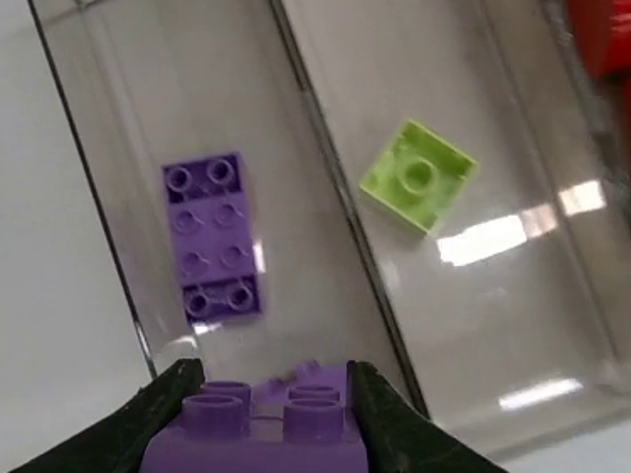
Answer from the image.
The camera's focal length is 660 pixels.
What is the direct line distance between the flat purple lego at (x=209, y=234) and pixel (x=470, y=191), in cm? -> around 10.4 cm
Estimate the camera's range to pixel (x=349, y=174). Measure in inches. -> around 10.7 in
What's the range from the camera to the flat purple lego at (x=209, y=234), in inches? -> around 9.8 in
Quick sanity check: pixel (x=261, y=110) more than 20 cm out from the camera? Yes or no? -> yes
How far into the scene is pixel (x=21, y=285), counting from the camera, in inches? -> around 10.9 in
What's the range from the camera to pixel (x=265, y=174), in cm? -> around 27.4 cm
